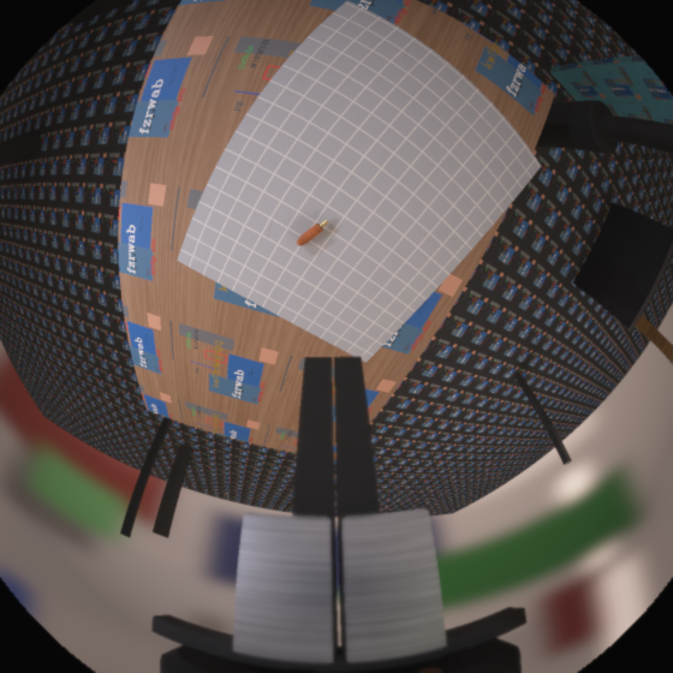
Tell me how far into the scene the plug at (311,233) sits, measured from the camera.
Around 0.271 meters.

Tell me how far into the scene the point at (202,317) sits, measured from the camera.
Around 0.345 meters.

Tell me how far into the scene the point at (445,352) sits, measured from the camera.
Around 1.556 meters.

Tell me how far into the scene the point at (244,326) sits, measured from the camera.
Around 0.356 meters.

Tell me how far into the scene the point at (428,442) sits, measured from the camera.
Around 2.230 meters.

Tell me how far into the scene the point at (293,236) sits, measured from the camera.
Around 0.283 meters.

